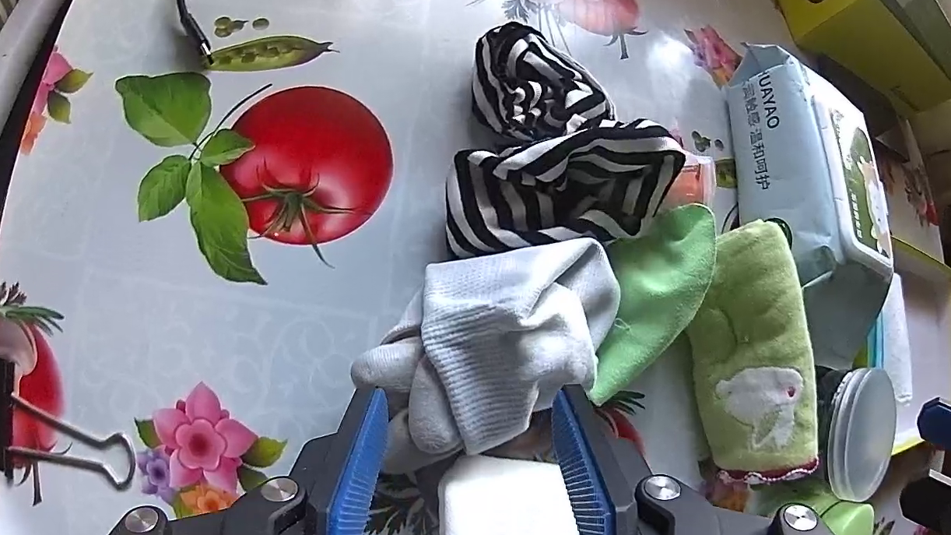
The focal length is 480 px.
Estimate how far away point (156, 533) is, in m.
0.061
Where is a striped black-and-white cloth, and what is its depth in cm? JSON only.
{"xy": [547, 174], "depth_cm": 16.0}
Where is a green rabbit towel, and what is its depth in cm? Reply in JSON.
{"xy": [757, 353], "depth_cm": 17.5}
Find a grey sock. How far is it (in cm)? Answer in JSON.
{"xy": [508, 346], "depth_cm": 14.0}
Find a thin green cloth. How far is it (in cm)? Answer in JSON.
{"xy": [664, 291], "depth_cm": 16.4}
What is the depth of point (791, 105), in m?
0.198
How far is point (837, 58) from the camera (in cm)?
31.1
